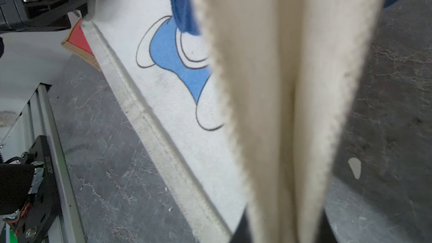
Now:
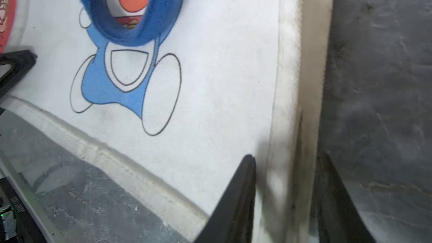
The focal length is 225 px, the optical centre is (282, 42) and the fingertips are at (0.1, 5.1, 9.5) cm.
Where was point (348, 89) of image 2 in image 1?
[391, 173]
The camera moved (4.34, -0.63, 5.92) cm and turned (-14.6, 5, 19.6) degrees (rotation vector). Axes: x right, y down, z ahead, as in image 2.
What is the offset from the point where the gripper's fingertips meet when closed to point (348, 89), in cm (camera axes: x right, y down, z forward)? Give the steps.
In image 1: (391, 173)
Lens distortion: small
Corrected for the turn = (391, 173) rotated by (14.6, -5, -19.6) degrees = (384, 68)
Disparity in x = 384 − 348 = 36 px
Pixels from centre = 384 − 282 = 102 px
Depth = (focal length × move right − pixels from centre × move ahead) / disparity = (225 × 4.34 − 102 × 5.92) / 36 = (976.5 − 603.84) / 36 = 372.66 / 36 = 10.4 cm
Right of the camera ≈ 3.0 cm
Down from the camera ≈ 2.0 cm
Offset = (right, down, depth) − fingertips = (3.0, 2.0, 10.4) − (0.1, 5.1, 9.5) = (2.9, -3.1, 0.9) cm
Between the fingers? no
